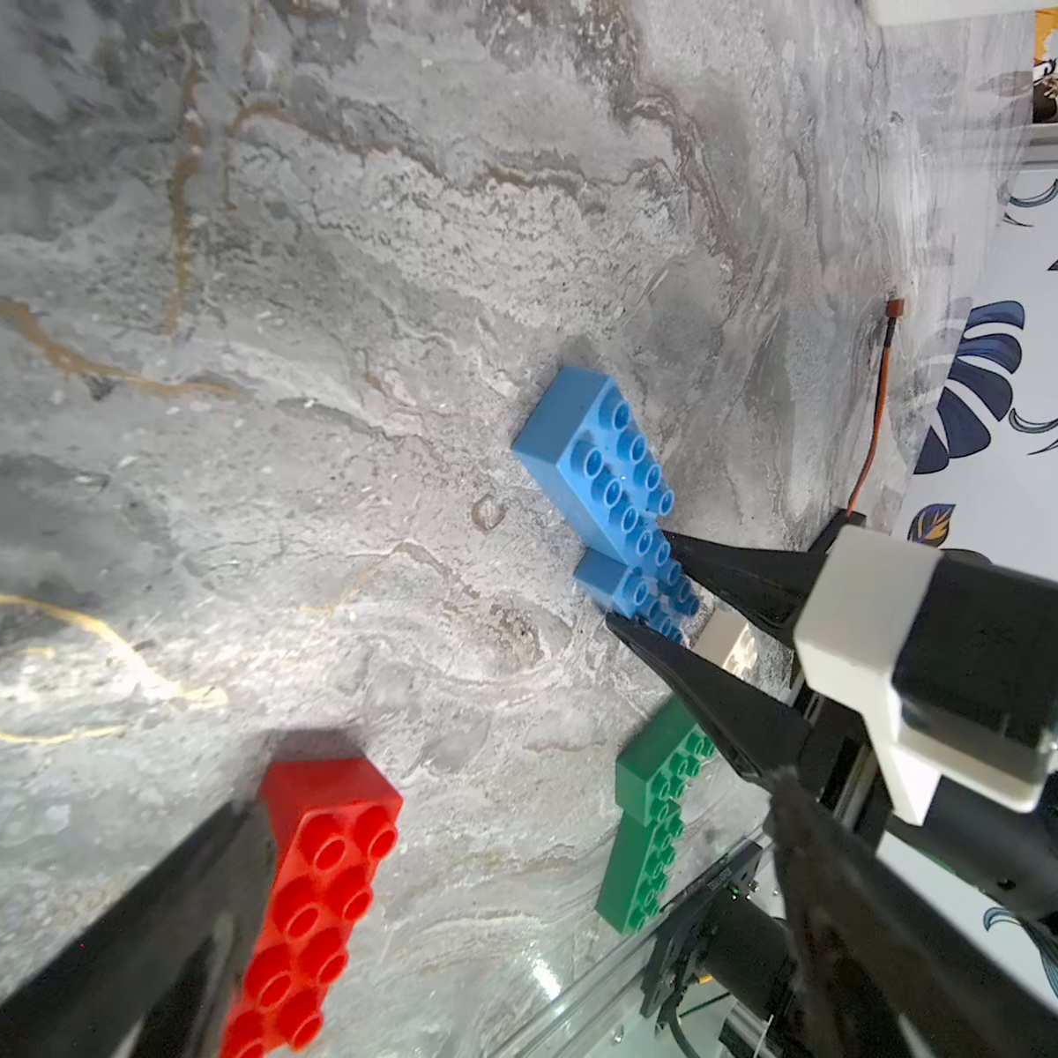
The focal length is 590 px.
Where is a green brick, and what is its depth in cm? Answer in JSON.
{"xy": [644, 846], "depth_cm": 31.0}
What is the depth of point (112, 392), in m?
0.103
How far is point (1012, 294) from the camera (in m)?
0.668
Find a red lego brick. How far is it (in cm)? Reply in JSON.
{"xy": [333, 806], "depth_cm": 14.2}
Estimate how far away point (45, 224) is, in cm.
9.1
